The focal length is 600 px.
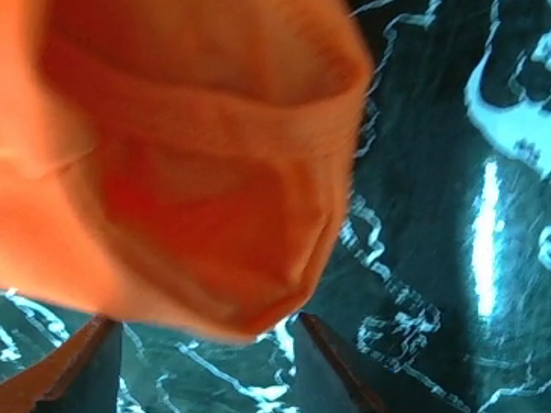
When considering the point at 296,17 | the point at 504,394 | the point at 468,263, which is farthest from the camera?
the point at 504,394

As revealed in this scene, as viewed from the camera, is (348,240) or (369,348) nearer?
(348,240)

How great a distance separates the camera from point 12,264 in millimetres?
149

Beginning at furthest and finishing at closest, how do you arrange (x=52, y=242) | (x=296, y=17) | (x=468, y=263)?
1. (x=468, y=263)
2. (x=52, y=242)
3. (x=296, y=17)

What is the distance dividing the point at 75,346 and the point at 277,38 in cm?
7.4

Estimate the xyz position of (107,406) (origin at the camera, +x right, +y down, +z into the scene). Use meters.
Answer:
(-0.036, 0.042, 0.121)

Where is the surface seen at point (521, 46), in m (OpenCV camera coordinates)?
(0.046, -0.030, 0.118)

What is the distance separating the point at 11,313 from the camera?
0.280 m

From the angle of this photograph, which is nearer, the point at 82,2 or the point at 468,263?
the point at 82,2

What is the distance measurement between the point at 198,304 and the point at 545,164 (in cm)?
8.5

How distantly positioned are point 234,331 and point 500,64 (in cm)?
8.6

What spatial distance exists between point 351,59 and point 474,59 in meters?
0.024

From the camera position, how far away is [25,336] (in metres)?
0.298

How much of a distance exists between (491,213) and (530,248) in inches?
0.62

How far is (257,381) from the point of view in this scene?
0.261 meters

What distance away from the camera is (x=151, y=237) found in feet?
0.467

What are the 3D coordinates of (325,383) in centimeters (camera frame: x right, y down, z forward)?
(0.9, 3.2, 10.8)

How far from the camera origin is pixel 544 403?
0.687ft

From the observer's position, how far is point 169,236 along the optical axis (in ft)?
0.484

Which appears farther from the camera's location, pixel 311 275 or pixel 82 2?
pixel 311 275

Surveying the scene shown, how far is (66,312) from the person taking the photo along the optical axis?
261mm

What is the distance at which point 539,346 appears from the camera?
0.611 ft
